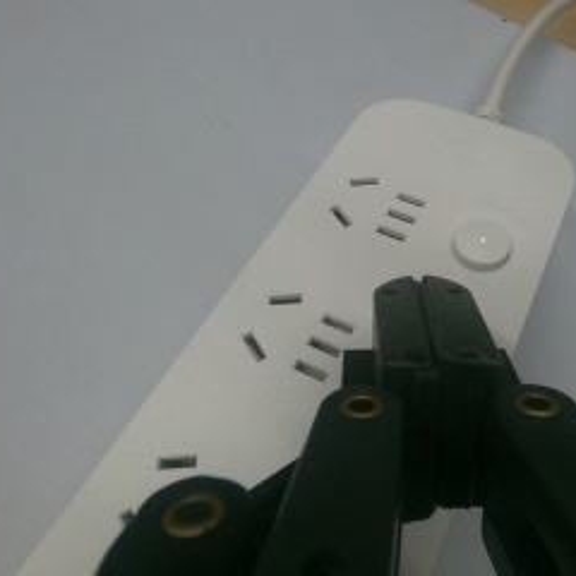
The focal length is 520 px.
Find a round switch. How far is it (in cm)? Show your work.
Location: (481, 236)
Edge pixels: (454, 246), (510, 246)
Apparent size = 510 - 454 = 56 px
True size ≈ 1.4 cm
Depth = focal length · true size / apparent size = 520 · 1.4 / 56 = 13.0 cm
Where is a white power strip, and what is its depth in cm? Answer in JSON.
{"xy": [435, 198], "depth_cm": 14.0}
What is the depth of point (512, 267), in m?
0.128
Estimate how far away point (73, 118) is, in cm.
20.6
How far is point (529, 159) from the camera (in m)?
0.149
